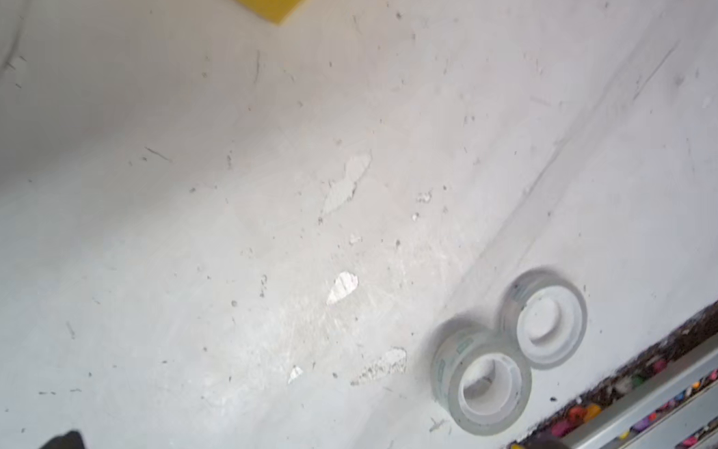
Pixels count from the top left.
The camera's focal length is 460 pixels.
Operator: Depth estimate for the spot at pixel (314, 153), please.
Robot: The distance between the camera and the spot at pixel (314, 153) comes out to 21 cm.
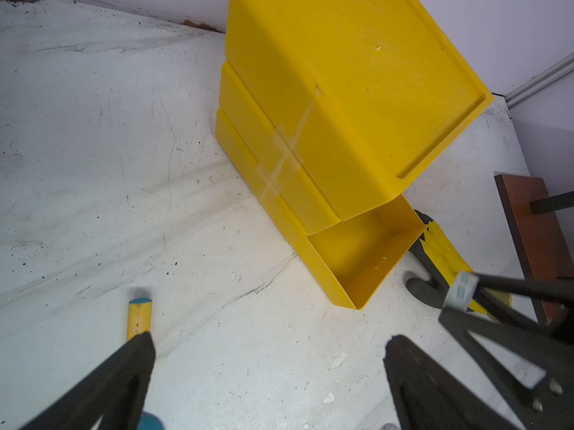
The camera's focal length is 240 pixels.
Operator: Depth estimate for the spot at pixel (78, 185), please.
Robot: The distance between the camera and the spot at pixel (78, 185) comes out to 31 cm.
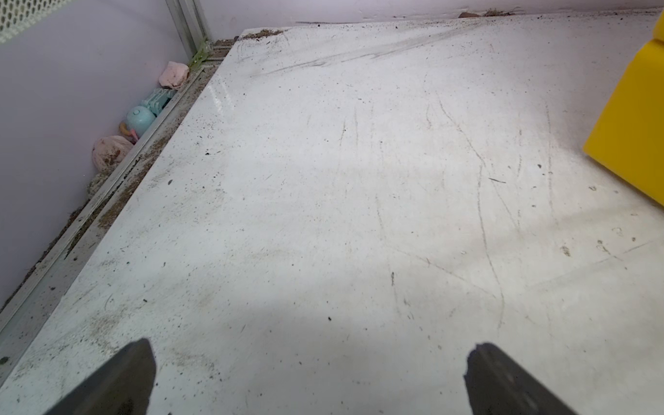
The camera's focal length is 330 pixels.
Operator: Depth estimate for the spot at pixel (158, 9), please.
Robot: The distance between the camera and the spot at pixel (158, 9) comes out to 38 cm.
